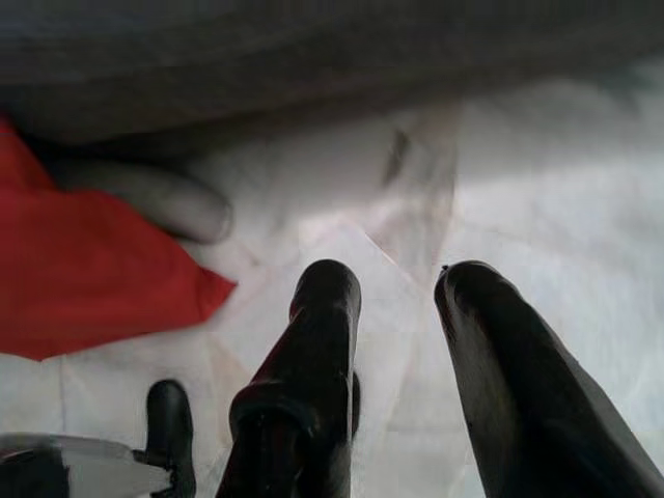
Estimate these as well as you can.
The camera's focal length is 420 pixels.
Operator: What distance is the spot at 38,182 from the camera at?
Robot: 367 millimetres
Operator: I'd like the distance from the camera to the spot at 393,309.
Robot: 627 millimetres
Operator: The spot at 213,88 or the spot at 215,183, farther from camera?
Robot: the spot at 215,183
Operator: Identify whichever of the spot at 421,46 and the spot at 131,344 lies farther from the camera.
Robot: the spot at 131,344
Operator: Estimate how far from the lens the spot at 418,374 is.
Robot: 610 millimetres
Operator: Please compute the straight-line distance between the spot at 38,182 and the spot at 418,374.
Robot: 516 millimetres
